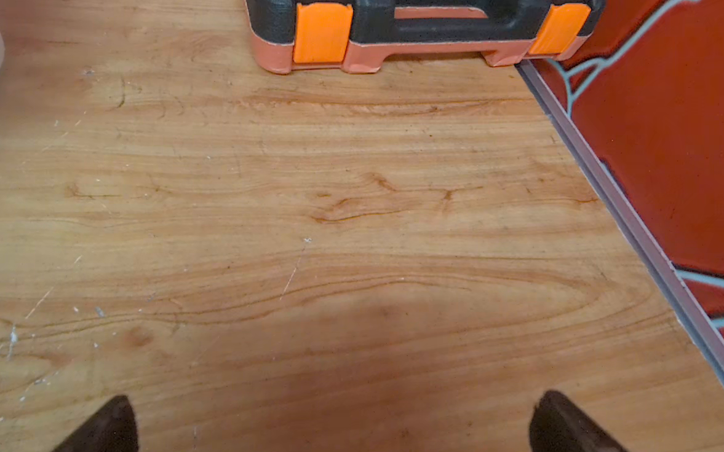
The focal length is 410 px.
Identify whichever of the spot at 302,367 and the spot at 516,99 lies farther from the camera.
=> spot at 516,99
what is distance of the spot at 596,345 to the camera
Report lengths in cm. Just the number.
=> 21.8
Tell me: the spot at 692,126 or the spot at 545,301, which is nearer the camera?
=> spot at 545,301
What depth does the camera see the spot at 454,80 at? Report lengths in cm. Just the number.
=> 31.3
